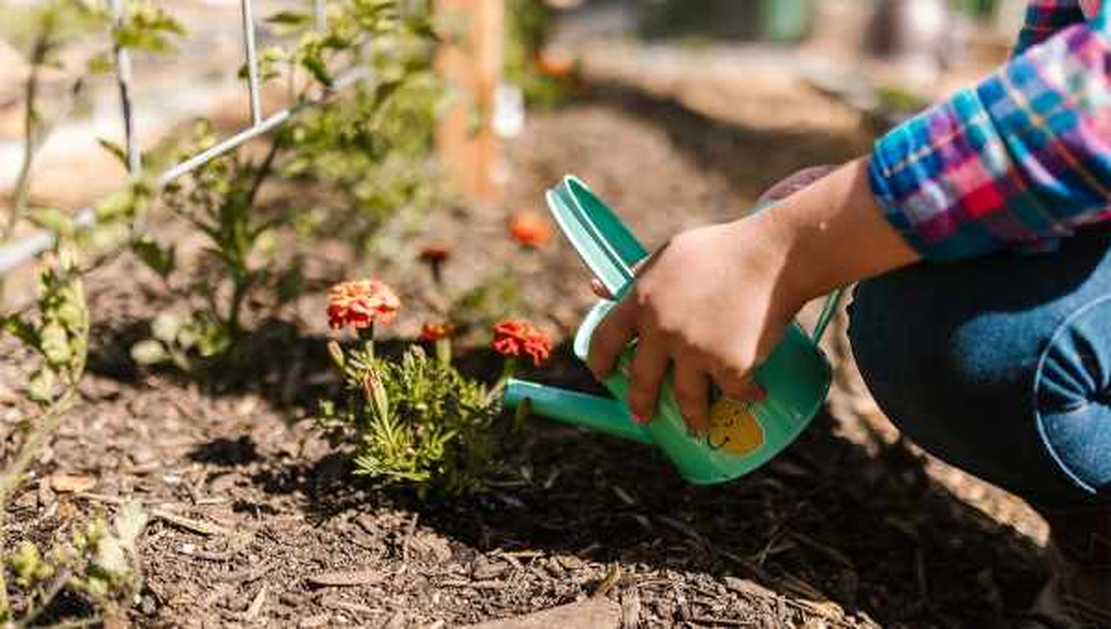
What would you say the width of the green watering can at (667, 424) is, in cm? Approximately 12.3 cm.
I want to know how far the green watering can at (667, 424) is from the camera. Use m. Around 0.825 m.
